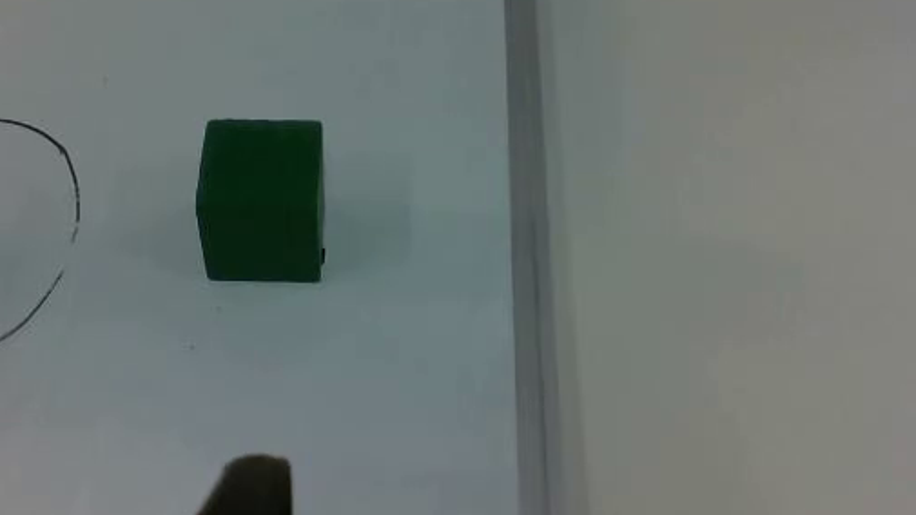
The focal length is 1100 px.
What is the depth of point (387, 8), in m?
0.58
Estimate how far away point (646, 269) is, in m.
0.47
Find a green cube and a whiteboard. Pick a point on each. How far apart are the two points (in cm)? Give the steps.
Green cube: pixel (263, 204), depth ~ 42.8 cm
Whiteboard: pixel (523, 225), depth ~ 48.5 cm
Offset in the image plane ~ 11.0 cm
Depth offset = 48.5 - 42.8 = 5.7 cm
Total distance = sqrt(offset in the image plane**2 + depth offset**2) = sqrt(11.0**2 + 5.7**2) = 12.4 cm
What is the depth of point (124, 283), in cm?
47.2
